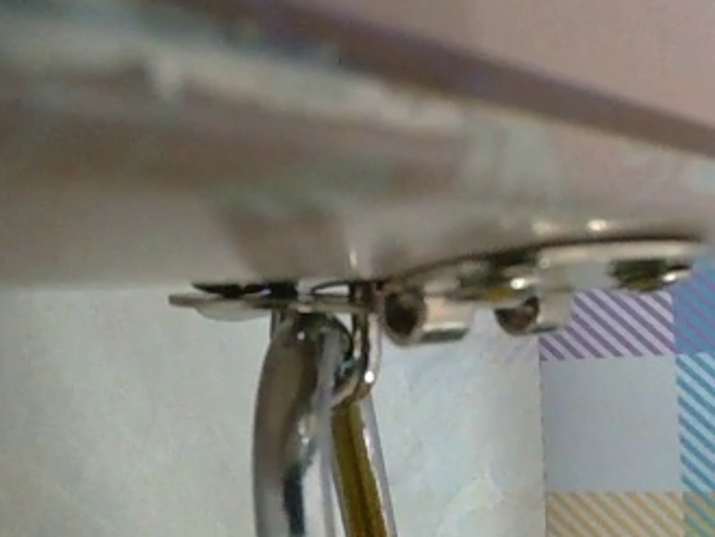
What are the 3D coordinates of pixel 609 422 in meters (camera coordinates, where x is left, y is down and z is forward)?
(-0.167, 0.102, 0.552)

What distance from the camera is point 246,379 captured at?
0.719 feet

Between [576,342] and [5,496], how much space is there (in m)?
0.47

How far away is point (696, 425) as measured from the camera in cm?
52.9

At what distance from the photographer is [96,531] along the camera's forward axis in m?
0.17

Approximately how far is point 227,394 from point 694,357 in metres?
0.41

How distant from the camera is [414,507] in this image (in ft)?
1.03

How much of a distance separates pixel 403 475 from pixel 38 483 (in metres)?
0.17

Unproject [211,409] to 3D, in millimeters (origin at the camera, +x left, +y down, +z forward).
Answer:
(35, 34, 205)

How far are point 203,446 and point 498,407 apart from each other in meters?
0.25

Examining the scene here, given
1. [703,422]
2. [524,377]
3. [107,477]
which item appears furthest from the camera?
[703,422]

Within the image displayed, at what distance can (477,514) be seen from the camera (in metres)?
0.38

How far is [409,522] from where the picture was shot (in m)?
0.31

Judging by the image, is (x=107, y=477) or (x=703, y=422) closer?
(x=107, y=477)

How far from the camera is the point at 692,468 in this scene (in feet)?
1.73

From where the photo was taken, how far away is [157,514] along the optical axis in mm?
183

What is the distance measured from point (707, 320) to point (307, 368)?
1.717 feet

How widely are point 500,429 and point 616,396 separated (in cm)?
15.7

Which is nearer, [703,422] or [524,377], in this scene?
[524,377]

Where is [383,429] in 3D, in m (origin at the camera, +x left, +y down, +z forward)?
(-0.009, 0.056, 0.295)

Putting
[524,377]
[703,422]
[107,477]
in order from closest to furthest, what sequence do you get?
[107,477] → [524,377] → [703,422]

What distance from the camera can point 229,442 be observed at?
0.21 meters
